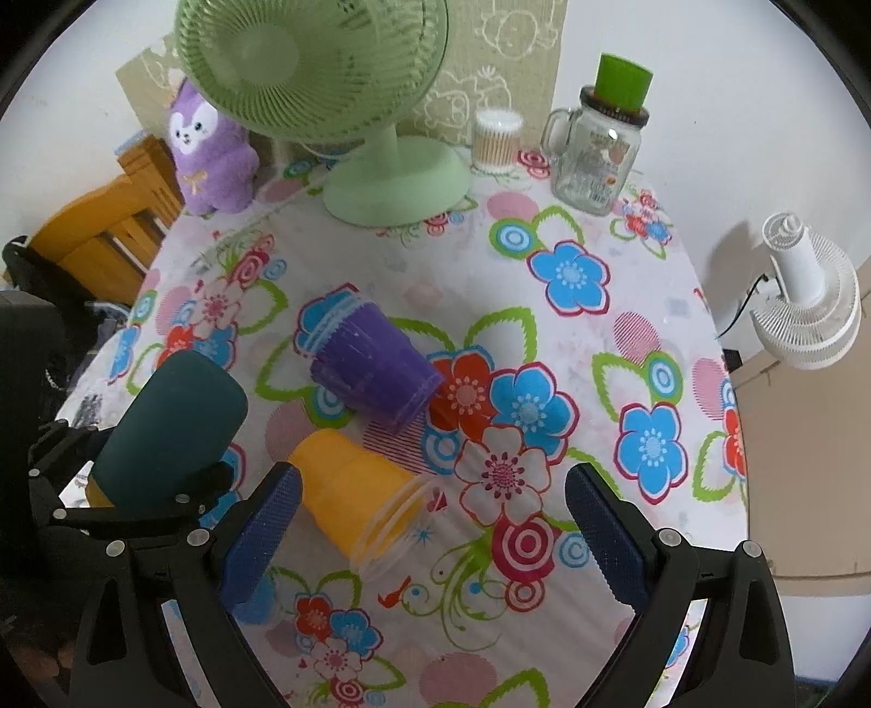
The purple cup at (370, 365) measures 3in across.
